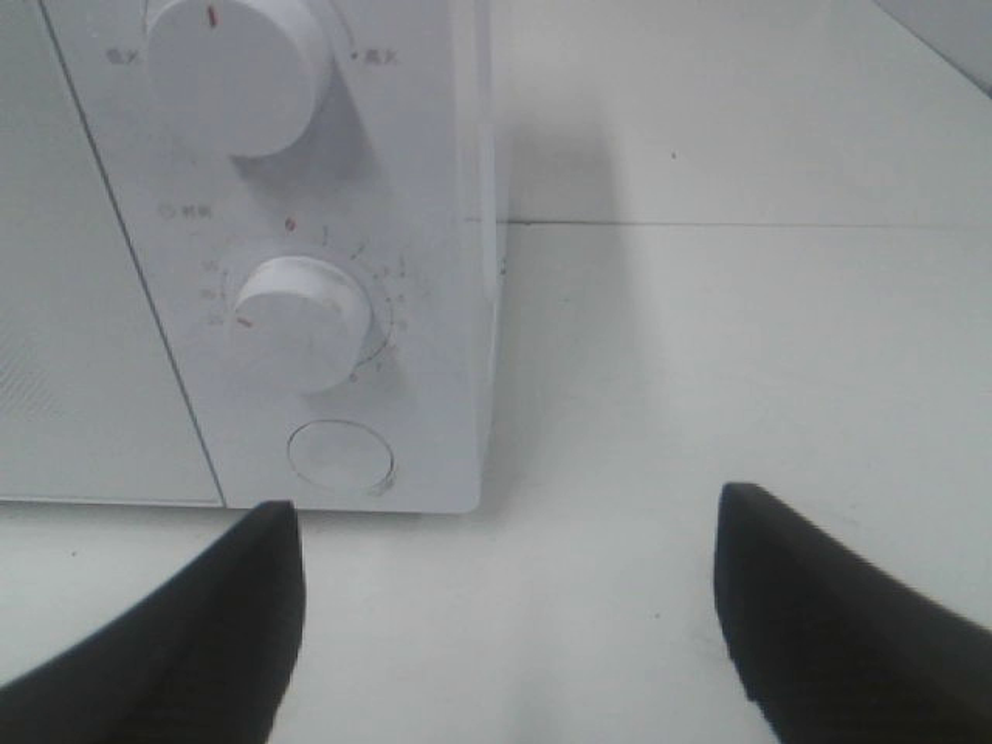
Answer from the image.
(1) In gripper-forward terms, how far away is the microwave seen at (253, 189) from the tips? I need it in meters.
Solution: About 0.104 m.
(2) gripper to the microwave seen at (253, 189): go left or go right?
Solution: Left.
